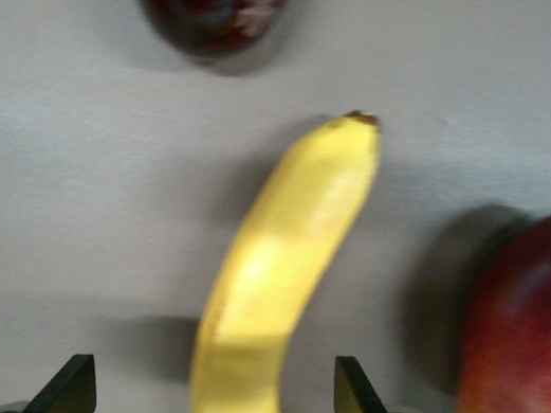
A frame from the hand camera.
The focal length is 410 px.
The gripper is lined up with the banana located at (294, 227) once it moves 0.031 m to the right and 0.062 m up.
